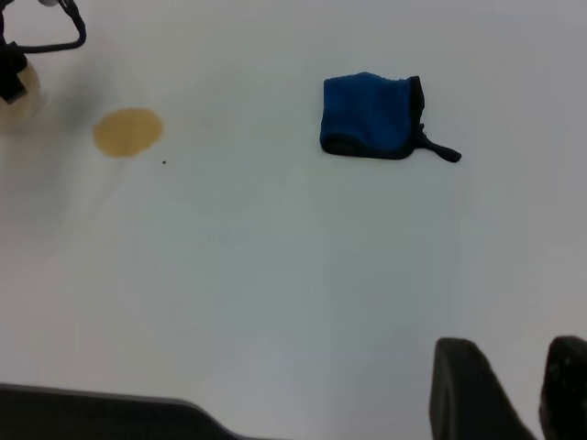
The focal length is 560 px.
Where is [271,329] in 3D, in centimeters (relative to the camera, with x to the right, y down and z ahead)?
(-1.5, 9.5, 50.3)

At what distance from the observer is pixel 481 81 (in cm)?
65.8

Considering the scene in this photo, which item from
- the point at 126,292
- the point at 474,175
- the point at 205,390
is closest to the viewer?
the point at 205,390

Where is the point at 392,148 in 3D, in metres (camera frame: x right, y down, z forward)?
(0.110, -0.081, 0.594)

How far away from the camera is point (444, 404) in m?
0.09

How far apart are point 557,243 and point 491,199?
0.07m

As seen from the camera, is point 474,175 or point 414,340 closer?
point 414,340

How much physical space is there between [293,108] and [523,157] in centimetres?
25.5

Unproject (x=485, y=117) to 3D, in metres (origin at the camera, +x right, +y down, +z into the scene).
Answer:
(0.221, -0.120, 0.629)

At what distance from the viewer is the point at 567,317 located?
1.664 feet

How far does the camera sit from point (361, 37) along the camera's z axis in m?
0.70

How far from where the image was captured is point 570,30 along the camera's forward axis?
0.70 meters

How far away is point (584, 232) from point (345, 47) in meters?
0.34

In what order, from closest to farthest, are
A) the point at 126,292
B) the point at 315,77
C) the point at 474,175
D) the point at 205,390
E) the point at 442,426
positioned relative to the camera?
the point at 442,426 < the point at 205,390 < the point at 126,292 < the point at 474,175 < the point at 315,77

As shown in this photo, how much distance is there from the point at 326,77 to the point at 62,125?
0.30 metres

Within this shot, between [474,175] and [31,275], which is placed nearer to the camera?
[31,275]

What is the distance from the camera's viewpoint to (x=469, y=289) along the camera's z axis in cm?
52.2

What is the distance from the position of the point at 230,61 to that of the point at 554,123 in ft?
1.24

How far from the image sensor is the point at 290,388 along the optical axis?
47.6 cm

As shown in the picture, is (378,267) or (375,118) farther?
(375,118)

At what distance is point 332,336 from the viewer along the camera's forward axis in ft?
1.64

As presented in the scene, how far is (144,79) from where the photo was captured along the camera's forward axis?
2.167 ft

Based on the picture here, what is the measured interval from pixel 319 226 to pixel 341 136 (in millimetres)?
108
